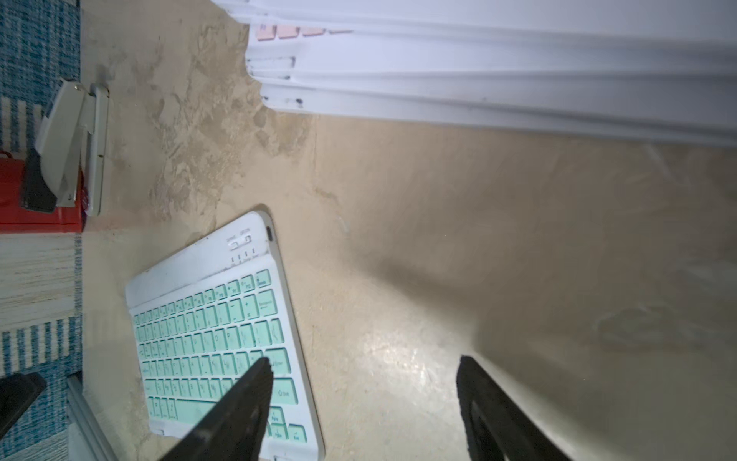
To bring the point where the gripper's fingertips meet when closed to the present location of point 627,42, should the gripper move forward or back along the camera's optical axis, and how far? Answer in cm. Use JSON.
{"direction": "back", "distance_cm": 3.2}

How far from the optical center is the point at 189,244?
223mm

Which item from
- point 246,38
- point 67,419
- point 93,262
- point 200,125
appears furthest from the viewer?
point 67,419

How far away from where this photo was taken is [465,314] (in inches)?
4.25

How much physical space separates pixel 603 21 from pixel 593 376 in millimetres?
99

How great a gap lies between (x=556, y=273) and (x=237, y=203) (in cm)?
18.6

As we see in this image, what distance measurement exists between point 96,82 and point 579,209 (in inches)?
19.41

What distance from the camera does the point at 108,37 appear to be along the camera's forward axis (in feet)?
0.96

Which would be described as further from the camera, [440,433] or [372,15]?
[440,433]

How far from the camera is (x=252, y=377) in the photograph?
82mm

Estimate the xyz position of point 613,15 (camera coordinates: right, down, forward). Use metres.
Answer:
(0.060, -0.048, 0.062)

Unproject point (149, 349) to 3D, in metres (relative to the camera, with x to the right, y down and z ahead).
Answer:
(-0.224, 0.118, 0.271)

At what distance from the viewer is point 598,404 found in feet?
0.29

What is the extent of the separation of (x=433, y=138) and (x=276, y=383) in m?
0.17

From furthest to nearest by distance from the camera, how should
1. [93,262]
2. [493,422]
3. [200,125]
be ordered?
[93,262] > [200,125] > [493,422]

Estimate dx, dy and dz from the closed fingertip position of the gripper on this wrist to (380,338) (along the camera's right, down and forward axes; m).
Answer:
(0.008, 0.001, 0.034)

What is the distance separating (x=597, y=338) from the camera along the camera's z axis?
87 mm

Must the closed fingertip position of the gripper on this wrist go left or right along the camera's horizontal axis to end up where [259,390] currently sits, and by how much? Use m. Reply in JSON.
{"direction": "left", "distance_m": 0.035}

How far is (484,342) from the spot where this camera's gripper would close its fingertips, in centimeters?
5.0

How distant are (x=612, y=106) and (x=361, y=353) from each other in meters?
0.13

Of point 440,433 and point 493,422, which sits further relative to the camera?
point 440,433

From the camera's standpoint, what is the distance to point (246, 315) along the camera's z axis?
18.1 centimetres

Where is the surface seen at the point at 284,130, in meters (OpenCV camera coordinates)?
(-0.048, -0.055, 0.156)

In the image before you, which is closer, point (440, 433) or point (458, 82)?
point (458, 82)

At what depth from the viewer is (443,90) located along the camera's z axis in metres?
0.10

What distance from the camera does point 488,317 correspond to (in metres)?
0.10

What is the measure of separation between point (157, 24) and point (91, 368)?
457 millimetres
